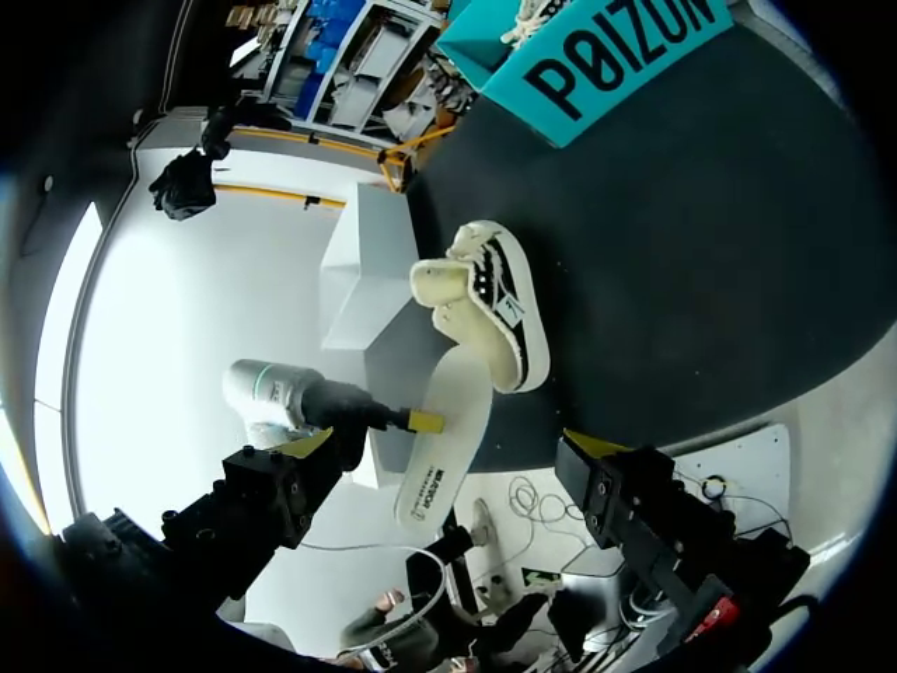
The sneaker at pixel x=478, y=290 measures 5.0 inches across.
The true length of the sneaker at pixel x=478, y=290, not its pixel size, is 8.2 inches.
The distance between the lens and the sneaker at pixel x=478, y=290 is 13.1 inches.
